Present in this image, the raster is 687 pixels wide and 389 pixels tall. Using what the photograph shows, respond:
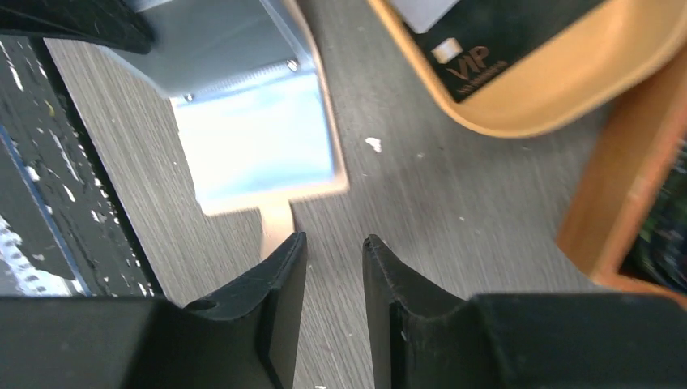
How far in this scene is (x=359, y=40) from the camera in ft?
0.631

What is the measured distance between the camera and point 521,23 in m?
0.169

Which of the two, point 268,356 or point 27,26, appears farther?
point 27,26

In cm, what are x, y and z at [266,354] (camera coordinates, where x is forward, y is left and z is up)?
(6.8, 1.4, -3.0)

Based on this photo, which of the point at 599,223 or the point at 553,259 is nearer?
the point at 599,223

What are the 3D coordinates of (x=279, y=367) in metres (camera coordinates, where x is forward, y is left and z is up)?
(0.081, 0.014, -0.039)

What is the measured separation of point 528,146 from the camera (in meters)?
0.188

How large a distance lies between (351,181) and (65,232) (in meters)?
0.234

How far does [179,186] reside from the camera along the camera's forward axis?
241 millimetres

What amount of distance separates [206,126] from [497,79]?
17.3cm

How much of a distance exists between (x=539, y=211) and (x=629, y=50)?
8.5 centimetres

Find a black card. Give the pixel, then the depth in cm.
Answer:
(494, 49), 17.4 cm

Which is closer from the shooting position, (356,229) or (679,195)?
(679,195)

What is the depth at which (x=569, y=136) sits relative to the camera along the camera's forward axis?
182 mm

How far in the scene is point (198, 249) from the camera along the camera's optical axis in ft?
0.825

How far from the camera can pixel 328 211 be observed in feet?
0.728

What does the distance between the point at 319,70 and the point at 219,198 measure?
0.107 meters

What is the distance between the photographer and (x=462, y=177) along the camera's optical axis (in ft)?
0.654

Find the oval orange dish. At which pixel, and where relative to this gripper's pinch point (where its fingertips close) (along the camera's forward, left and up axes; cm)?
(518, 113), offset (2.8, -9.5, 6.1)
